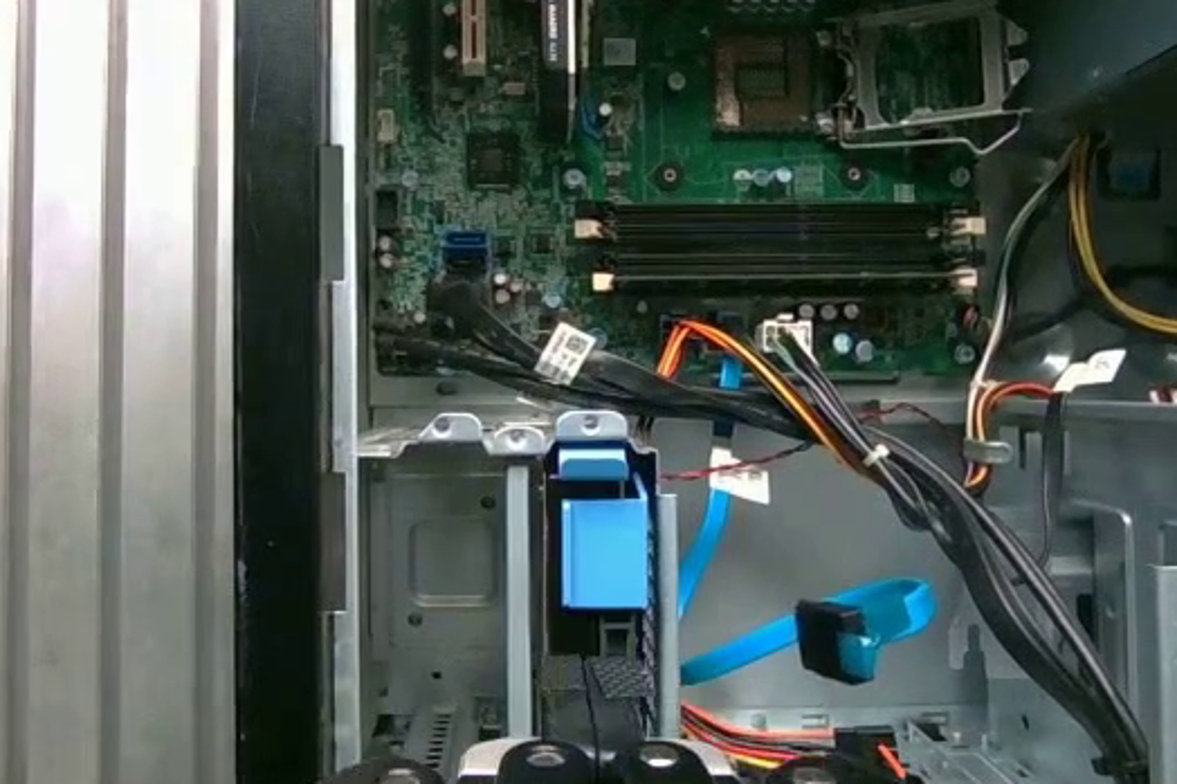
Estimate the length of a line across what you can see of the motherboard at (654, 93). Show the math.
Physical size ~ 24.5 cm
Opposite edges: (373, 93), (1005, 93)
Apparent size = 1005 - 373 = 632 px
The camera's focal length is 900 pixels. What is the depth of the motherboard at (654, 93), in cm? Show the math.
Distance = focal length * physical size / apparent size = 900 * 24.5 / 632 = 34.9 cm
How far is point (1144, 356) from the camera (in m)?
0.321
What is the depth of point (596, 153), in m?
0.360
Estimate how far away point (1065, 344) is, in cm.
36.7
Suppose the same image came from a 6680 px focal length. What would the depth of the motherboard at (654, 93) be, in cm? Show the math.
Distance = focal length * physical size / apparent size = 6680 * 24.5 / 632 = 259.0 cm
